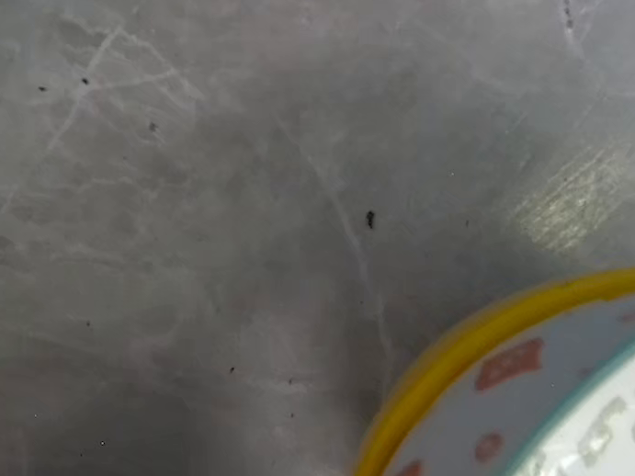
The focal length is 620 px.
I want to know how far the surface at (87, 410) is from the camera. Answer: 6.1 inches.
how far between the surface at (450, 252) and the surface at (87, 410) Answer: 3.9 inches.
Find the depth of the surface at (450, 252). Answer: 6.2 inches.
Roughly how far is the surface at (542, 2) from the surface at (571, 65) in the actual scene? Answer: 0.6 inches.
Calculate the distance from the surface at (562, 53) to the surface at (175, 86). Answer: 3.7 inches.
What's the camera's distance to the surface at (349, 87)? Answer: 6.0 inches.
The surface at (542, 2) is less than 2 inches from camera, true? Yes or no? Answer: No.
